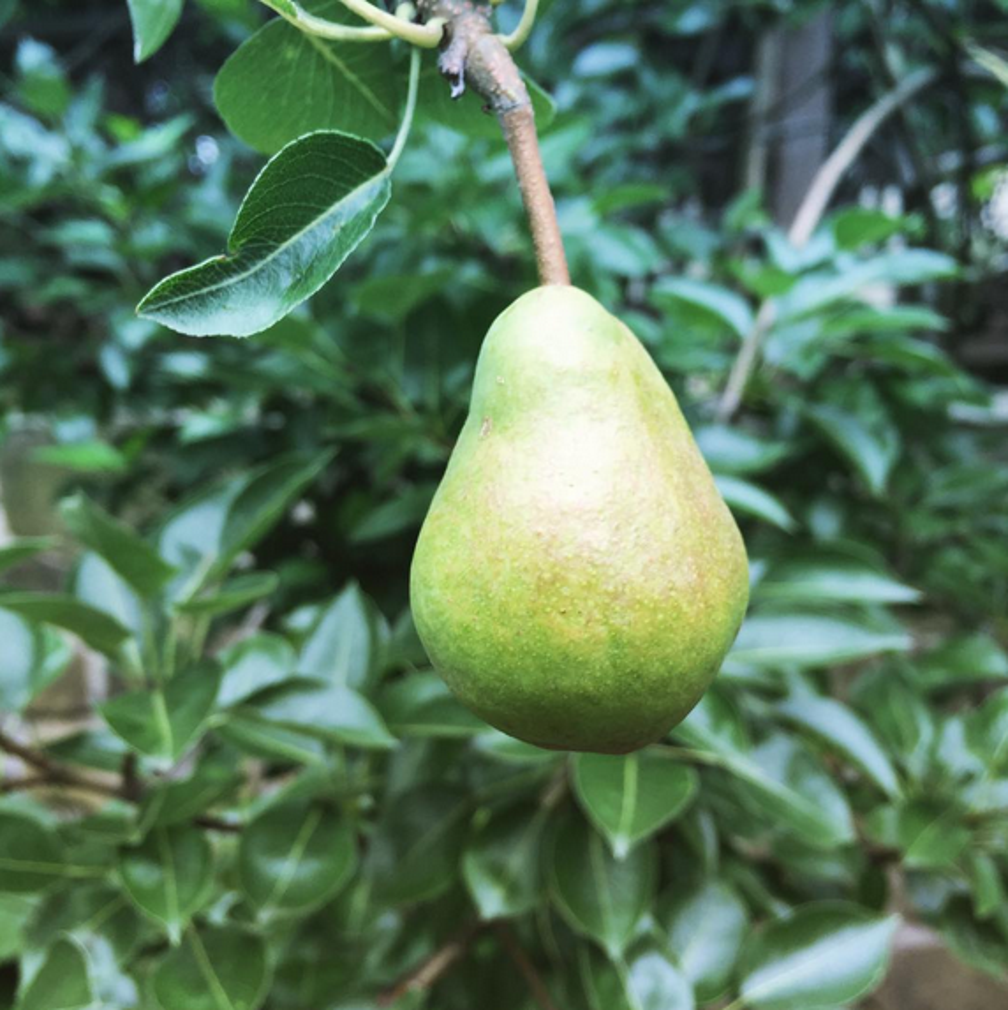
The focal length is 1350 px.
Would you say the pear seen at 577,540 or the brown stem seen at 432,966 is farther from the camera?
brown stem
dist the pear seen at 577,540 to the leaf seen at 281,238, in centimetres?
8.3
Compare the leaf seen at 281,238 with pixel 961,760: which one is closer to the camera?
leaf seen at 281,238
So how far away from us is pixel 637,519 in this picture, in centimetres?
25.0
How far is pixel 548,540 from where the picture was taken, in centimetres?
24.8
